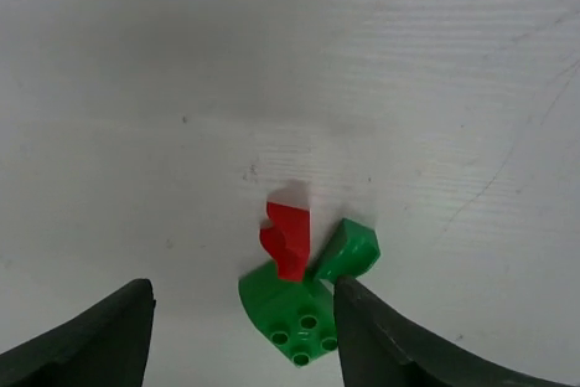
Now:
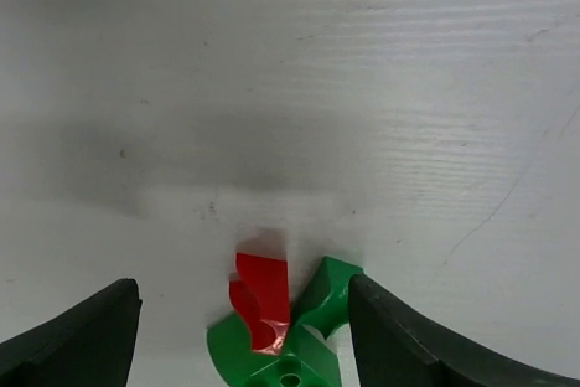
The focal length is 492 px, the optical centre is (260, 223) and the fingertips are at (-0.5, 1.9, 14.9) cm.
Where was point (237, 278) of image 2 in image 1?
[267, 225]
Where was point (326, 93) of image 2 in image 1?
[350, 78]
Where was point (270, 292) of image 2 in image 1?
[296, 239]
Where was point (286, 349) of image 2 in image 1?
[307, 290]
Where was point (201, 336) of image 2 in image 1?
[233, 287]
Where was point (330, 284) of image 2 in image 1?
[346, 241]
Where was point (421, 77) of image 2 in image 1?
[428, 67]
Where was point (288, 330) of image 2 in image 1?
[308, 275]
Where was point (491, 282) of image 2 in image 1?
[484, 250]
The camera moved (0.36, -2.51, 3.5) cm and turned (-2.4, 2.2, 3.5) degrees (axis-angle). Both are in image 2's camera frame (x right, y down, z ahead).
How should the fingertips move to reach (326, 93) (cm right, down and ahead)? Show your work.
Match in image 1: (350, 78)
Lens distortion: small
With the camera's turn undone = (350, 78) rotated by (2.4, -2.2, -3.5) degrees = (322, 52)
Shift in y = 52 - 93 = -41 px
Pixels from centre = 52 - 223 = -171 px
Depth = (focal length * move down - pixels from centre * move ahead) / shift = (492 * (-2.51) - (-171) * 3.5) / (-41) = (-1234.92 - (-598.5)) / (-41) = -636.42 / (-41) = 15.5 cm
Right of the camera = (x - centre x) * depth / focal length = (326 - 260) * 15.5 / 492 = 2.1 cm
Down from the camera = (y - centre y) * depth / focal length = (93 - 223) * 15.5 / 492 = -4.1 cm
From the fingertips = (right, down, depth) - fingertips = (2.1, -4.1, 15.5) - (-0.5, 1.9, 14.9) = (2.6, -6.0, 0.6) cm
Is that point where the fingertips would close? no
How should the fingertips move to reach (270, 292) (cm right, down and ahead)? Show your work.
Match in image 1: (296, 239)
Lens distortion: small
With the camera's turn undone = (296, 239) rotated by (2.4, -2.2, -3.5) degrees = (277, 217)
Shift in y = 217 - 292 = -75 px
Pixels from centre = 217 - 223 = -6 px
Depth = (focal length * move down - pixels from centre * move ahead) / shift = (492 * (-2.51) - (-6) * 3.5) / (-75) = (-1234.92 - (-21)) / (-75) = -1213.92 / (-75) = 16.2 cm
Right of the camera = (x - centre x) * depth / focal length = (270 - 260) * 16.2 / 492 = 0.3 cm
Down from the camera = (y - centre y) * depth / focal length = (292 - 223) * 16.2 / 492 = 2.3 cm
From the fingertips = (right, down, depth) - fingertips = (0.3, 2.3, 16.2) - (-0.5, 1.9, 14.9) = (0.8, 0.4, 1.3) cm
Is that point where the fingertips would close? maybe
